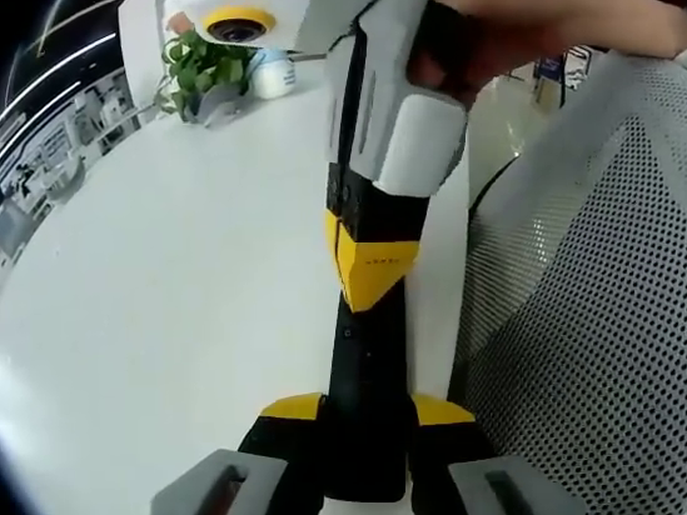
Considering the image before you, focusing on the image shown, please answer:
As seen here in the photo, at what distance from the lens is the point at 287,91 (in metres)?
0.422

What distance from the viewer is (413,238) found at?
0.295ft

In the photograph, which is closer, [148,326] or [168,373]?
[168,373]

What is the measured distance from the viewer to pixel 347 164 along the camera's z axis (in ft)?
0.328

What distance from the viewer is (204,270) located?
7.13 inches

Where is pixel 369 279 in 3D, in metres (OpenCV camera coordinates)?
(0.010, 0.008, 0.102)

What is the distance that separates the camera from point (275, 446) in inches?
2.58

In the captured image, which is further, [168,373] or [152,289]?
[152,289]

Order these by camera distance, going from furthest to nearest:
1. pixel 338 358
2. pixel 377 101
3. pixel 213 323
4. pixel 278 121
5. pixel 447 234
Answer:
pixel 278 121, pixel 447 234, pixel 213 323, pixel 338 358, pixel 377 101

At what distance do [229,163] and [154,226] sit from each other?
4.43 inches

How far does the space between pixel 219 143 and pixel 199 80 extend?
25.8 centimetres

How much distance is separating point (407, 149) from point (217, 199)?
224 millimetres

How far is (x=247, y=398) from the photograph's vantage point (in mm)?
124

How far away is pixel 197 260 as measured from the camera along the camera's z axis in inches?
7.39

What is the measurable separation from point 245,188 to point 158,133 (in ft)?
1.341

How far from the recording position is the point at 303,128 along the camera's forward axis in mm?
309

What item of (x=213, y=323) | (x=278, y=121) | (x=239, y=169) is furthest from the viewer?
(x=278, y=121)

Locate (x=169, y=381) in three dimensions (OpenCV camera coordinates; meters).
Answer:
(-0.114, 0.079, 0.129)

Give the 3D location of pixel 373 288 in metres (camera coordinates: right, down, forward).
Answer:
(0.012, 0.012, 0.107)

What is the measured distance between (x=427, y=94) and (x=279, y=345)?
13.9 centimetres

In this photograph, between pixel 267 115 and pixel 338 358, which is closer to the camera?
pixel 338 358

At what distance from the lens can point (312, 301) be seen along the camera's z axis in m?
0.159
